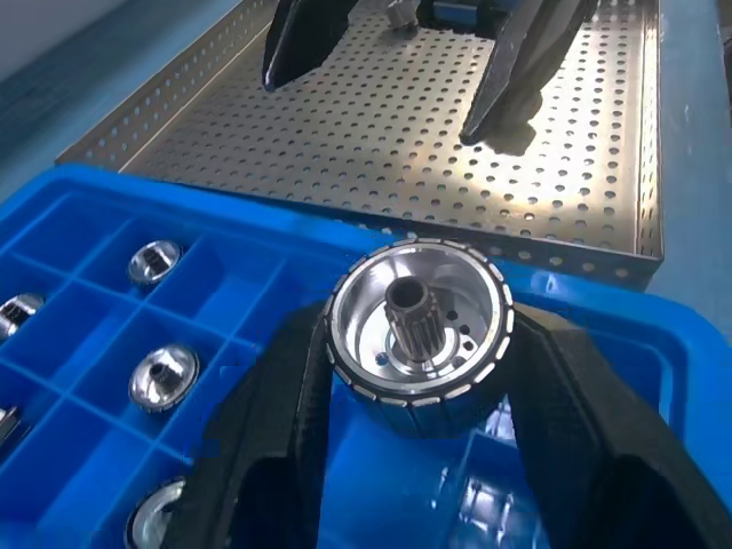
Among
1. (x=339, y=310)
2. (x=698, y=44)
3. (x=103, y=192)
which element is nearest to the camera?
(x=339, y=310)

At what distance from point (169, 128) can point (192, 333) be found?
27.8 cm

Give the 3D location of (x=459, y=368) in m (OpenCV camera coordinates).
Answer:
(0.018, 0.016, 0.081)

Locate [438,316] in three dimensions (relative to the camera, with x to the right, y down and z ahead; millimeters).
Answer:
(14, 6, 83)

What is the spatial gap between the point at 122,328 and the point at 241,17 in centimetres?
40.8

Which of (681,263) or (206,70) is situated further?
(206,70)

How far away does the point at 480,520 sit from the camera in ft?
0.529

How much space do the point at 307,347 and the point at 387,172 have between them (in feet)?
0.832

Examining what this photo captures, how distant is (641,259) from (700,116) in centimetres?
20.0

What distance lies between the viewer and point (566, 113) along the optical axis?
0.328 m

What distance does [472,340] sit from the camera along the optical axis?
89 mm

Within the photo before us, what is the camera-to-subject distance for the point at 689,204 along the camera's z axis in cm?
26.0

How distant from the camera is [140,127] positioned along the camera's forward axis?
15.40 inches

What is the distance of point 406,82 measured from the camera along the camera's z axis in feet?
1.281

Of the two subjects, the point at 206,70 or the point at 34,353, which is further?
the point at 206,70

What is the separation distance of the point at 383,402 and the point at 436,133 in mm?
297

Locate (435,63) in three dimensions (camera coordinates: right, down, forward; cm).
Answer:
(6.8, -20.0, 40.3)

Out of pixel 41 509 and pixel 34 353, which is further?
pixel 34 353

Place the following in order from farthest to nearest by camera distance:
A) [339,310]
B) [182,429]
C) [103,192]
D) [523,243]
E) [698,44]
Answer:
1. [698,44]
2. [103,192]
3. [523,243]
4. [182,429]
5. [339,310]

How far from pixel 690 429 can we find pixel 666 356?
2.6cm

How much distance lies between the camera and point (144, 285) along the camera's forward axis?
0.244m

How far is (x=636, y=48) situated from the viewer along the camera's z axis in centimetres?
36.4

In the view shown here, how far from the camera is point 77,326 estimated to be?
24.4 centimetres
